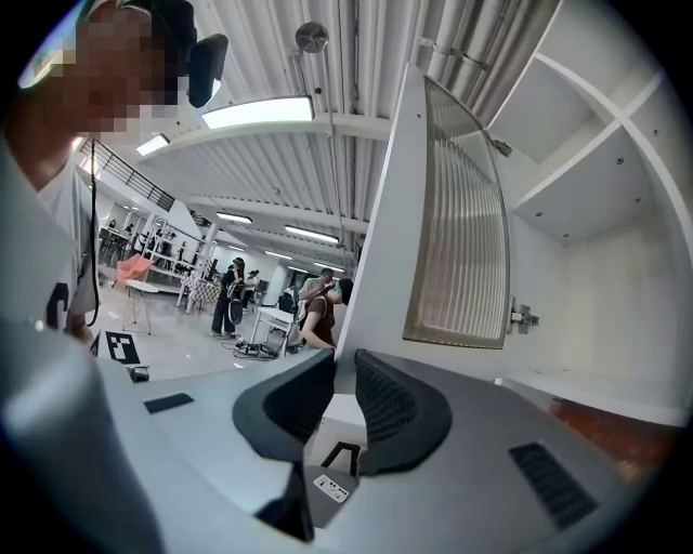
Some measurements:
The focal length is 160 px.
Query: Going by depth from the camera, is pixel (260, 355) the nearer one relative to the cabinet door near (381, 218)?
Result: nope
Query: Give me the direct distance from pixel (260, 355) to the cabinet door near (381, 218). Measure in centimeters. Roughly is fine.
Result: 312 centimeters
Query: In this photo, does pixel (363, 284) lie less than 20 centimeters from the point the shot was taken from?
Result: yep
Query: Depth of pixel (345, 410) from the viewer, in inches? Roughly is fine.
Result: 30 inches
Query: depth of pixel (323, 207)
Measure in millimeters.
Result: 3010 millimeters
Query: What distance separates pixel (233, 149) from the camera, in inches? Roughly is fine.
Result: 70 inches
